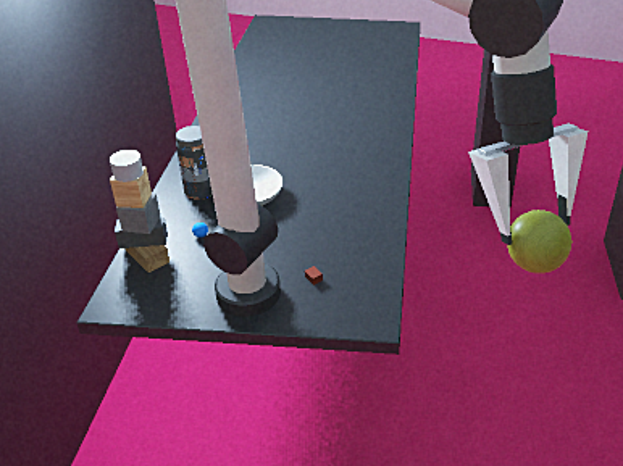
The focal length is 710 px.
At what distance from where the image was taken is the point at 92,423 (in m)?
2.16

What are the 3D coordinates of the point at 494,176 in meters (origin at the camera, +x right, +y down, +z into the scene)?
(0.219, -0.067, 0.827)

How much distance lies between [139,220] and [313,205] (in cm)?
36.5

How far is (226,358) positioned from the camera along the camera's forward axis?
91.50 inches

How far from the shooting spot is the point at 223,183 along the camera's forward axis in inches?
43.35

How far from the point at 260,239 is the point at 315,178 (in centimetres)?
42.2

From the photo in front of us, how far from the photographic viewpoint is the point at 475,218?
9.284 feet

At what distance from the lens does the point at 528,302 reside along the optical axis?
2.44 metres

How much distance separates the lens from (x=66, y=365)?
1.98 meters

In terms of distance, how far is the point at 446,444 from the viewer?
202.7 cm

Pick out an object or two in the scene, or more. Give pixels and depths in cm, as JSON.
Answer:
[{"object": "jar", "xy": [192, 163], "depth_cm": 146.0}, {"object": "cylinder", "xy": [126, 165], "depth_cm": 123.2}, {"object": "block", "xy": [142, 239], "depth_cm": 134.4}]

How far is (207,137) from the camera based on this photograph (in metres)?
1.06

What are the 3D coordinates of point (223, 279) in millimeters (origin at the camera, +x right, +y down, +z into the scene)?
(-152, 81, 1272)
